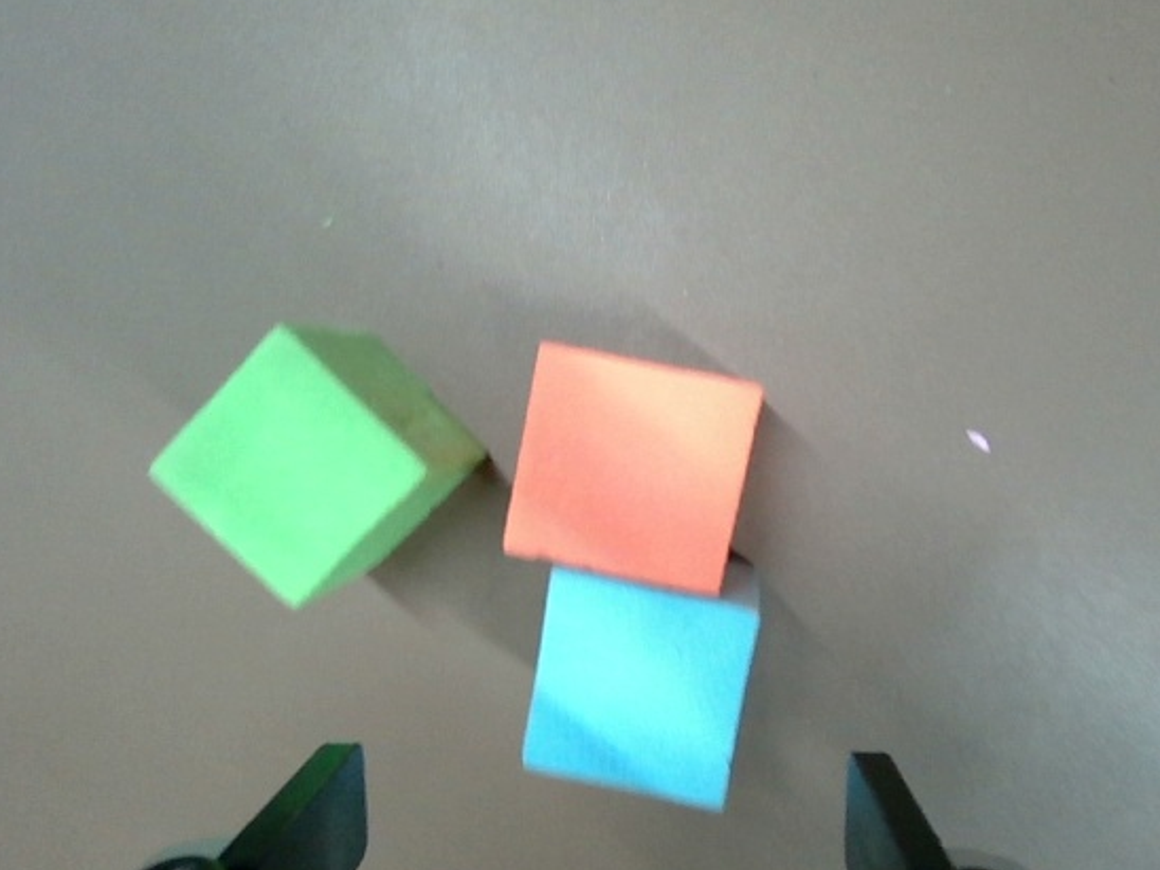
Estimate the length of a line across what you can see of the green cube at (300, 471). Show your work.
Real size ≈ 8.1 cm
Opposite edges: (225, 547), (405, 368)
Size in the image = √((405 − 225)² + (547 − 368)²) = 254 px
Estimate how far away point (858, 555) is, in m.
0.28
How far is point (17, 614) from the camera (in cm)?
30.9
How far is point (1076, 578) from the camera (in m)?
0.28
